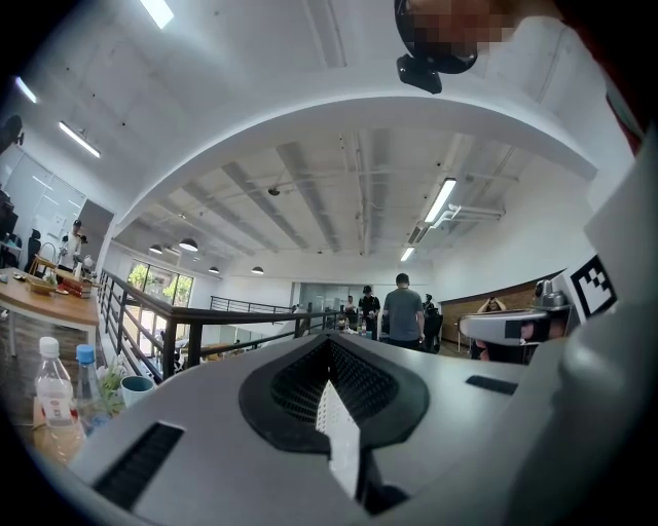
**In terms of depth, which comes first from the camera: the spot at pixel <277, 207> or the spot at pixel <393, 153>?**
the spot at pixel <393, 153>

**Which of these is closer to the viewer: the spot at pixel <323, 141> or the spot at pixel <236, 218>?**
the spot at pixel <323, 141>

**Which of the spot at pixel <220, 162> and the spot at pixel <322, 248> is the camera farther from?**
the spot at pixel <322, 248>

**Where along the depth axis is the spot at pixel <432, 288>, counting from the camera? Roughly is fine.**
17 feet

